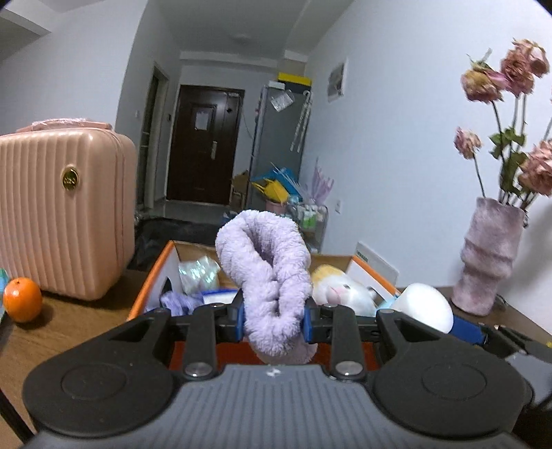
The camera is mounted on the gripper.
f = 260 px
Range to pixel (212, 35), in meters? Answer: 2.867 m
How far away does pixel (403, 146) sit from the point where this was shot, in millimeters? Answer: 1073 mm
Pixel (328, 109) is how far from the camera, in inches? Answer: 82.9 in
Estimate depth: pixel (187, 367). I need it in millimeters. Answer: 60 mm
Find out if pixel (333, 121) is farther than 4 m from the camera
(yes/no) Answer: no
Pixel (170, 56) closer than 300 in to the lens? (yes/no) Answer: yes
